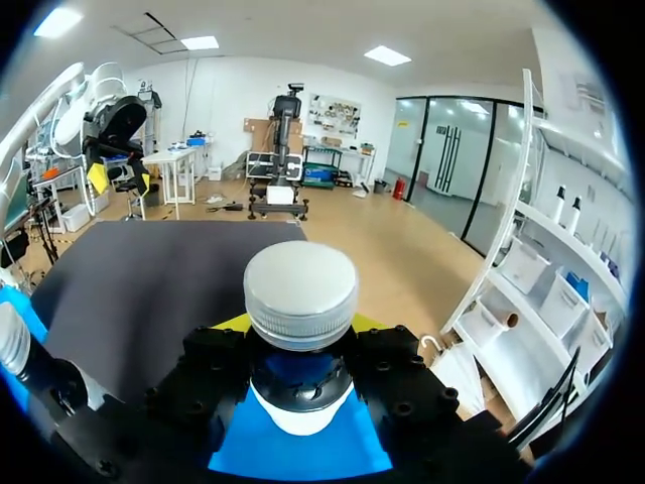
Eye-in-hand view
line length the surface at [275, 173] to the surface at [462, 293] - 2.35 metres
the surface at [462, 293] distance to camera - 1.58 metres
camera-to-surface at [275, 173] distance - 2.36 metres
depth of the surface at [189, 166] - 2.32 metres
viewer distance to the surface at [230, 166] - 3.57 metres
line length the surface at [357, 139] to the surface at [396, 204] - 1.62 metres
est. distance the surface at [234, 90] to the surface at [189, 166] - 1.92 metres
